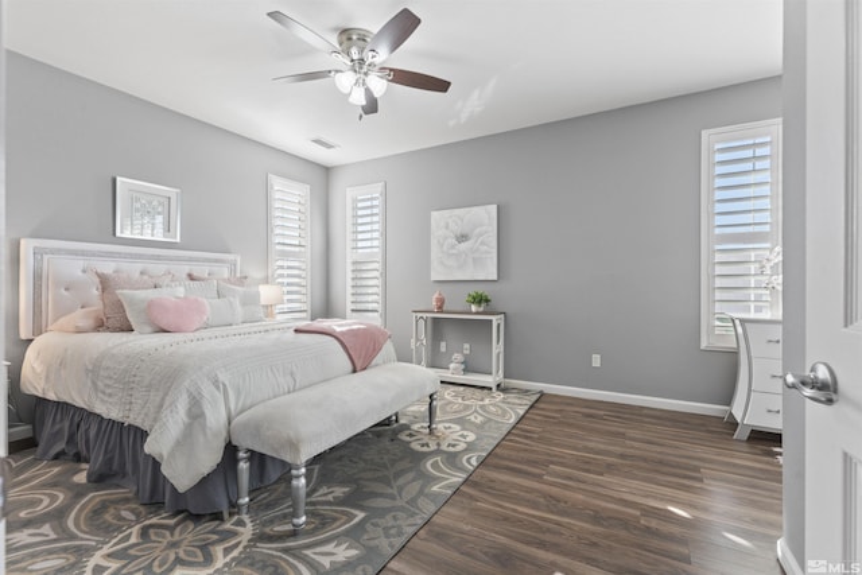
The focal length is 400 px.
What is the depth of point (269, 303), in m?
4.34
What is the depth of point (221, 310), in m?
3.23
